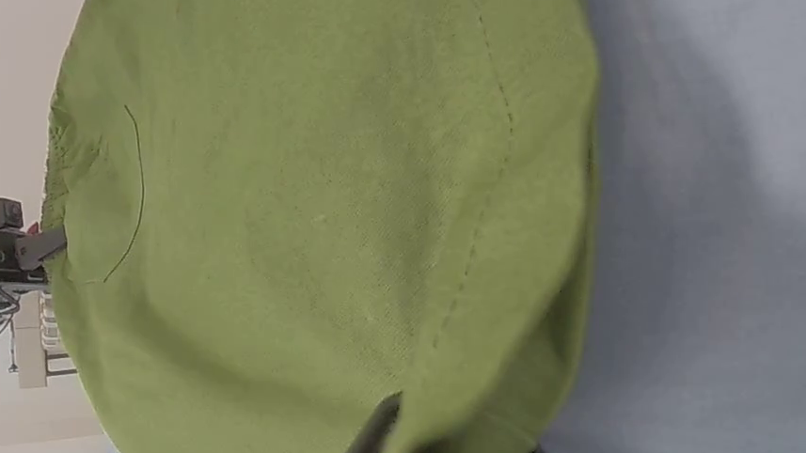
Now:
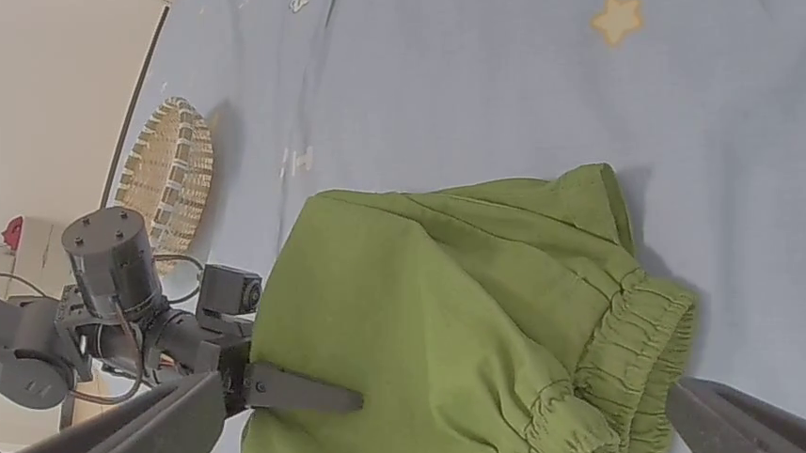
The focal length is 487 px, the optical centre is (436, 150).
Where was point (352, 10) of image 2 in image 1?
hidden
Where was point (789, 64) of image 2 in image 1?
[714, 271]
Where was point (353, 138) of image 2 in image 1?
hidden
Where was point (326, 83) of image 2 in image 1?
hidden
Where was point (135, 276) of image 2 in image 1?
moved
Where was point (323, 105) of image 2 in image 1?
hidden
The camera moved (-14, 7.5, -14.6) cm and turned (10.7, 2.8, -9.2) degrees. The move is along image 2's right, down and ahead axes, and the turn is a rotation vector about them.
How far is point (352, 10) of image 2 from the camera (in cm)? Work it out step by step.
In image 1: hidden, so can't triangulate
Depth by eye ≈ 50.7 cm
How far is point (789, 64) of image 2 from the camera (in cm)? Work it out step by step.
In image 1: (714, 271)
Lens distortion: too large to triangulate
Depth by eye ≈ 20.4 cm
